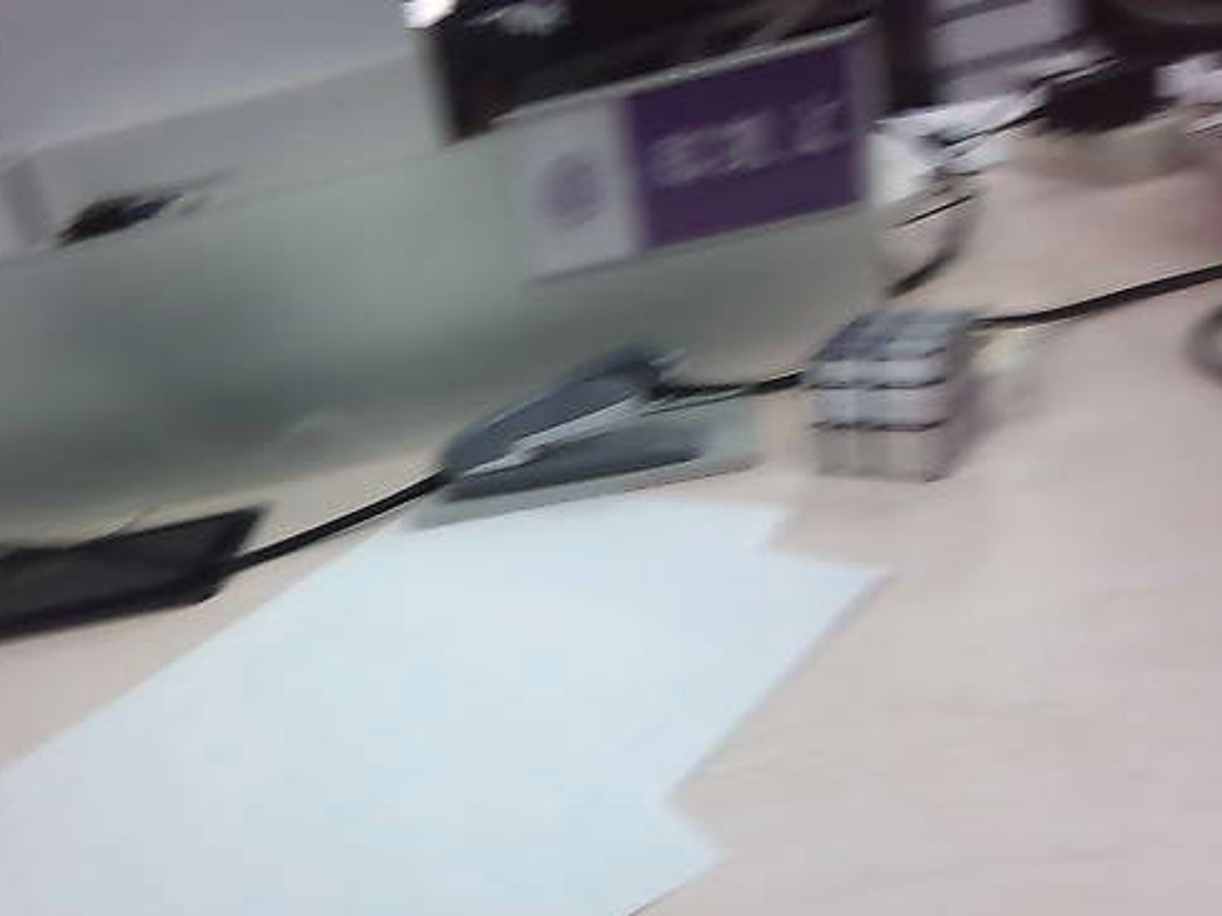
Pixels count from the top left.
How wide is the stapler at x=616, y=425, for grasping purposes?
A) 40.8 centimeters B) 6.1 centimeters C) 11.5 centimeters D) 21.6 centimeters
B
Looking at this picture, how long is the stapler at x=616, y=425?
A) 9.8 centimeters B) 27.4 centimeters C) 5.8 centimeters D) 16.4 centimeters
D
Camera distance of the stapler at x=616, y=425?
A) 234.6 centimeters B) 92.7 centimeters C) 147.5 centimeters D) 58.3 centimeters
D
